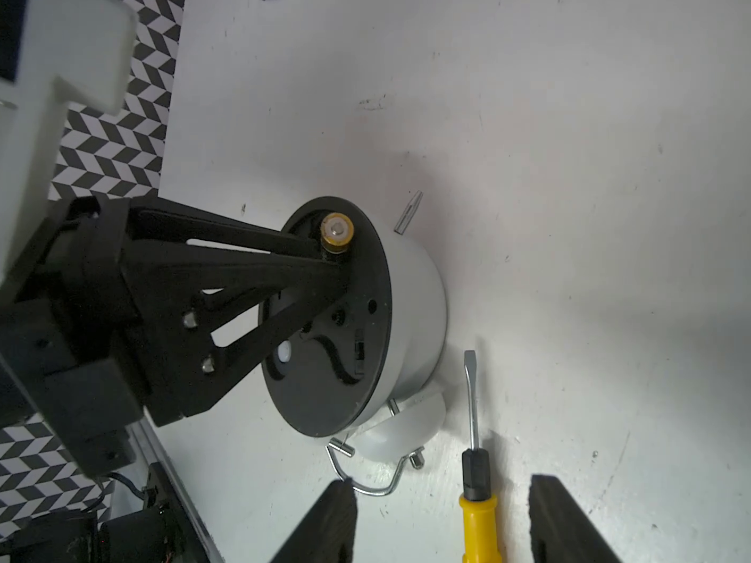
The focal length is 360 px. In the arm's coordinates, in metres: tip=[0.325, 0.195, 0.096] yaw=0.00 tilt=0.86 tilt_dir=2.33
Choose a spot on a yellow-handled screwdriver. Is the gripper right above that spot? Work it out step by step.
Yellow-handled screwdriver: pixel (480, 539)
Going straight down, the gripper lands at: (524, 421)
Offset right in the image ≈ -0.018 m
Offset up in the image ≈ -0.048 m
Image right, in the arm's axes = (cos(yaw), sin(yaw)) = (cos(0.00), sin(0.00)) = (1.000, 0.000)
Image up, in the arm's axes = (-sin(yaw), cos(yaw)) = (0.000, 1.000)
Move = offset right × image right + offset up × image up = -0.018 × (1.000, 0.000) + (-0.048) × (0.000, 1.000) = (-0.018, -0.048) m
New position = tip + move = (0.325, 0.195) + (-0.018, -0.048) = (0.307, 0.147) m
Length of the move = √((-0.018)² + (-0.048)²) = 0.051 m
Lined up (within 0.02 m)? 0.051 ≥ 0.02, so no
